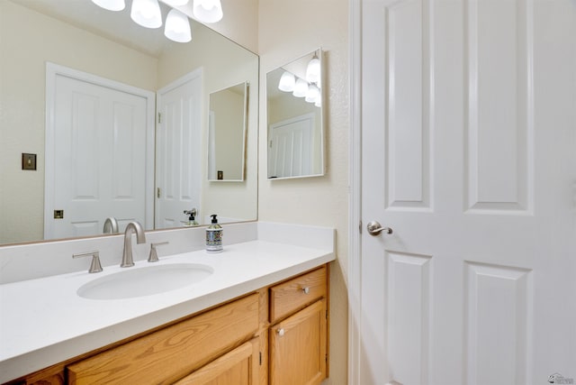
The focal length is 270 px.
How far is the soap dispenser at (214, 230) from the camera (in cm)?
128.0
